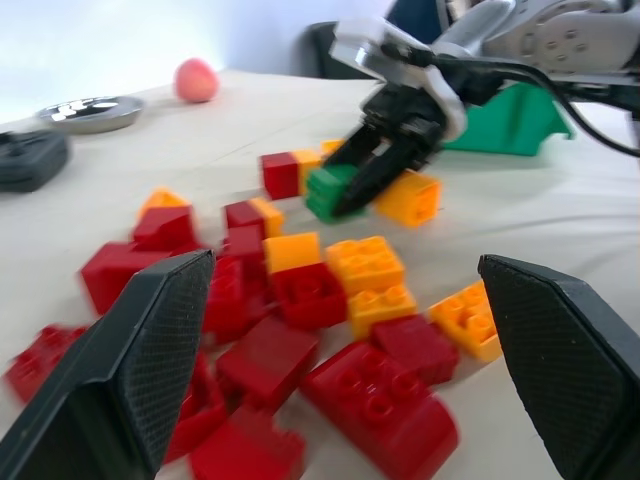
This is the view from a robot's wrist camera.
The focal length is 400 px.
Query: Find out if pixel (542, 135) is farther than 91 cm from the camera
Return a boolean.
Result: false
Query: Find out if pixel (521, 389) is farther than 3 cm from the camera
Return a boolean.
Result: true
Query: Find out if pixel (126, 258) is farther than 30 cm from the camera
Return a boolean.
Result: false
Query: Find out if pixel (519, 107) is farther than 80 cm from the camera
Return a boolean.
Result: false
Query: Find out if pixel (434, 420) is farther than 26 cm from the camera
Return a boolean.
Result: false
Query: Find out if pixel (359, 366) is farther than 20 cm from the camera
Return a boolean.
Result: false
